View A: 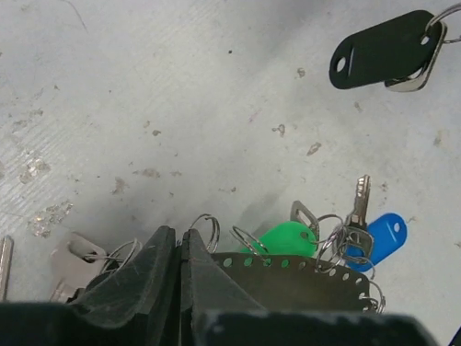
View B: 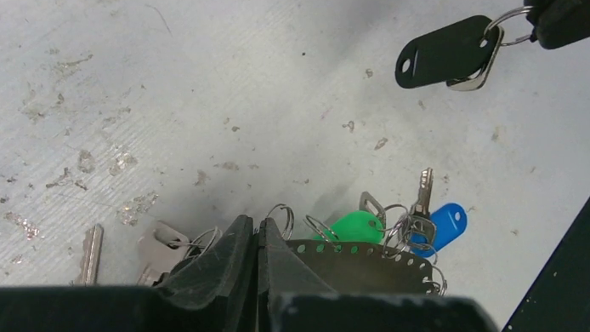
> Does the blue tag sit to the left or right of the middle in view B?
Right.
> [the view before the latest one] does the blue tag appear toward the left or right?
Right.
